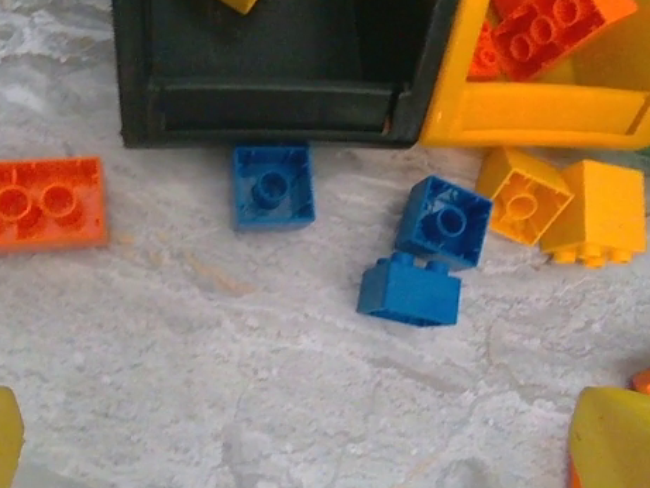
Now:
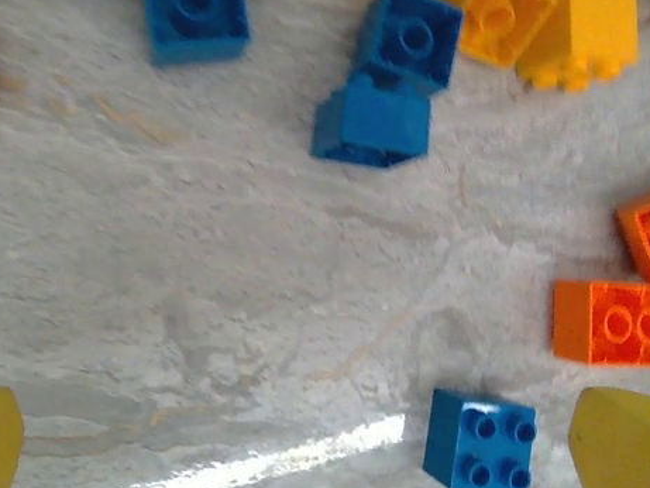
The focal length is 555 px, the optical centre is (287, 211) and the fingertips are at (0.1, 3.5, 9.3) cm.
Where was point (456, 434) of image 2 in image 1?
out of view
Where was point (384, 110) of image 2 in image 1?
[420, 284]
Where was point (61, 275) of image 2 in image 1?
[142, 399]
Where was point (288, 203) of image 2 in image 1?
[335, 351]
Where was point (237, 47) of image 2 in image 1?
[304, 223]
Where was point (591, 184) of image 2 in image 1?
[608, 351]
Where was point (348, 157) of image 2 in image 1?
[389, 315]
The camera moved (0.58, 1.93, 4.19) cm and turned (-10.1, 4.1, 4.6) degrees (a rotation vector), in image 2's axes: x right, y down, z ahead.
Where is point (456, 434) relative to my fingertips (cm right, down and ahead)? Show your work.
Match in image 1: out of view, so can't triangulate
Depth by eye ~ 19.2 cm
Right of the camera = (x - centre x) * depth / focal length = (456 - 287) * 19.2 / 555 = 5.8 cm
Down from the camera = (y - centre y) * depth / focal length = (434 - 211) * 19.2 / 555 = 7.7 cm
From the fingertips = (right, down, depth) - fingertips = (5.8, 7.7, 19.2) - (0.1, 3.5, 9.3) = (5.7, 4.2, 9.9) cm
Would the fingertips close on that exact spot? no
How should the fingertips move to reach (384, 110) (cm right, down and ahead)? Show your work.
Match in image 1: (420, 284)
Lens distortion: small
Corrected for the turn = (420, 284) rotated by (10.1, -4.1, -4.6) degrees = (379, 176)
Shift in y = 176 - 110 = 66 px
Pixels from centre = 176 - 211 = -35 px
Depth = (focal length * move down - pixels from centre * move ahead) / shift = (555 * 1.93 - (-35) * 4.19) / 66 = (1071.15 - (-146.65)) / 66 = 1217.8 / 66 = 18.5 cm
Right of the camera = (x - centre x) * depth / focal length = (384 - 287) * 18.5 / 555 = 3.2 cm
Down from the camera = (y - centre y) * depth / focal length = (110 - 211) * 18.5 / 555 = -3.4 cm
From the fingertips = (right, down, depth) - fingertips = (3.2, -3.4, 18.5) - (0.1, 3.5, 9.3) = (3.1, -6.9, 9.2) cm
Would the fingertips close on that exact spot? no
